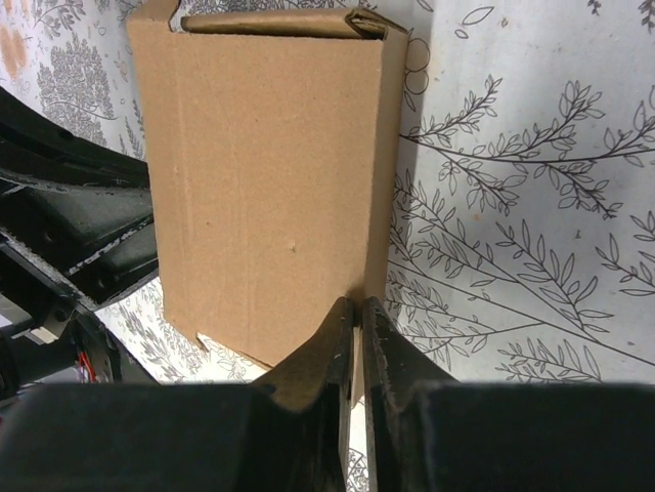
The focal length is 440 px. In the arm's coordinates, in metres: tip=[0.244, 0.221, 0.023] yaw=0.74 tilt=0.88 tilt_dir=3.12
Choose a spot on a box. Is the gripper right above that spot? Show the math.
Box: at (271, 86)
Where the gripper would land: (398, 286)
Offset right in the image ~ -0.027 m
Offset up in the image ~ 0.070 m
Image right, in the arm's axes = (cos(yaw), sin(yaw)) = (cos(0.74), sin(0.74)) = (0.738, 0.674)
Image up, in the arm's axes = (-sin(yaw), cos(yaw)) = (-0.674, 0.738)
Move = offset right * image right + offset up * image up = -0.027 * (0.738, 0.674) + 0.070 * (-0.674, 0.738) = (-0.067, 0.033) m
New position = tip + move = (0.244, 0.221) + (-0.067, 0.033) = (0.177, 0.254) m
Length of the move = sqrt((-0.067)**2 + 0.033**2) = 0.075 m
Lined up (within 0.02 m)? 0.075 >= 0.02, so no
